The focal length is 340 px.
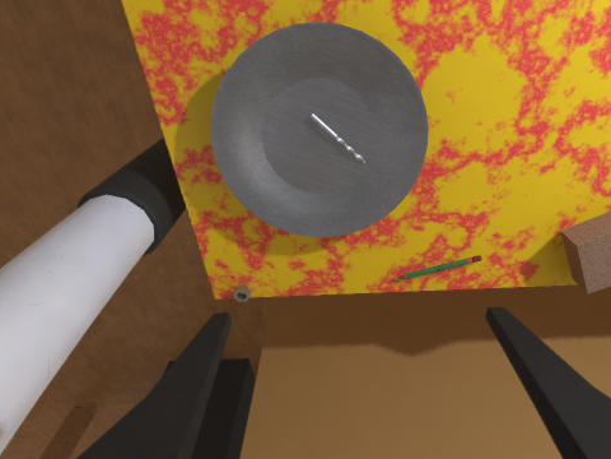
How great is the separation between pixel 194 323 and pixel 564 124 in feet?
5.42

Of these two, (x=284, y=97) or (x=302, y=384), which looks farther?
(x=302, y=384)

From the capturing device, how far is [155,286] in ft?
5.11

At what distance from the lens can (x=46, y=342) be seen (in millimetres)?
241

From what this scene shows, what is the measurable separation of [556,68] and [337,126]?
20.5cm

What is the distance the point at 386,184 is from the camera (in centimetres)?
35.2

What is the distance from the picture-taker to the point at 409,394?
636 millimetres

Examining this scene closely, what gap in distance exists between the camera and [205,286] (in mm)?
1541

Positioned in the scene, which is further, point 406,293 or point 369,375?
point 406,293

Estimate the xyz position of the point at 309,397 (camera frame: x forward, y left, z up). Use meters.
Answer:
(0.657, -0.010, -0.321)

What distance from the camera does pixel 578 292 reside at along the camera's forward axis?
80.2 cm

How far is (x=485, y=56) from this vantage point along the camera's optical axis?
295mm

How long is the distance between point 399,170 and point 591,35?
0.20 m

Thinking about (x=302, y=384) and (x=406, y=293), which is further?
(x=406, y=293)

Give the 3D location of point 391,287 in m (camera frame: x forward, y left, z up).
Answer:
(0.443, -0.114, -0.076)

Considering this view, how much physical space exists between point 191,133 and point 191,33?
0.09m

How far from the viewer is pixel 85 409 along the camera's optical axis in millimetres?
2075
